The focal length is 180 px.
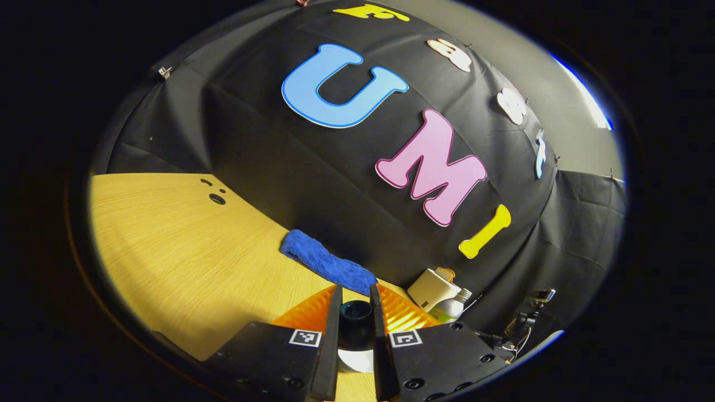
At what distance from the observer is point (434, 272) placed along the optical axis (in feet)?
2.135

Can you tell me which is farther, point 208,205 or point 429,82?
point 429,82

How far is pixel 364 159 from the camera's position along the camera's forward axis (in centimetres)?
51.2

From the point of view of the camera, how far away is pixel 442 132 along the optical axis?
511 mm

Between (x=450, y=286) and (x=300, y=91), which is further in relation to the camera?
(x=450, y=286)

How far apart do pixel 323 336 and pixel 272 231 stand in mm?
489

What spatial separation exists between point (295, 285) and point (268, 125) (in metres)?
0.498

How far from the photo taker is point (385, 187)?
1.785 feet

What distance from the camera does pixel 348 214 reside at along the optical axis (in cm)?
56.1

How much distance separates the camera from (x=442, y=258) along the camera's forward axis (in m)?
0.651

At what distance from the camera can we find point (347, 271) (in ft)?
1.701

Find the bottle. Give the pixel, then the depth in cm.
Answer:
(449, 308), 24.3 cm

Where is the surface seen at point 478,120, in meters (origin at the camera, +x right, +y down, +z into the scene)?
(0.454, -0.372, 0.515)

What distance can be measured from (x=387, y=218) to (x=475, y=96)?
2.226 ft

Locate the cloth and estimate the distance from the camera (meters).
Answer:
(329,262), 0.500 meters

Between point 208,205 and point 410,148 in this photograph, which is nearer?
point 208,205

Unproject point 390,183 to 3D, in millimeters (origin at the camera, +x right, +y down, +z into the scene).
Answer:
(88, -75, 539)

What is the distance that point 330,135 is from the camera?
47.9 centimetres

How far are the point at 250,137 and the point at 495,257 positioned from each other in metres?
1.174
